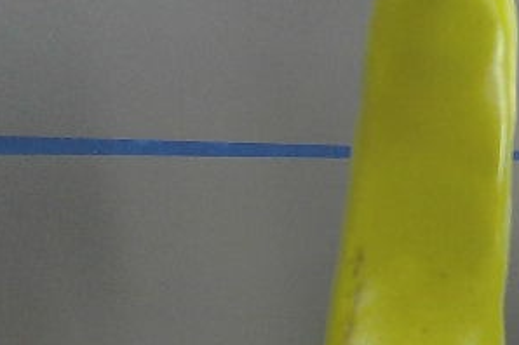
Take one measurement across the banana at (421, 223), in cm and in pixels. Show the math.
Physical size ≈ 3.2 cm
Opposite edges: (345, 219), (508, 229)
Apparent size = √((508 - 345)² + (229 - 219)²) = 163 px
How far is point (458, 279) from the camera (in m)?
0.152
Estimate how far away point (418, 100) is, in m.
0.160
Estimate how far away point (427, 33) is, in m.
0.162
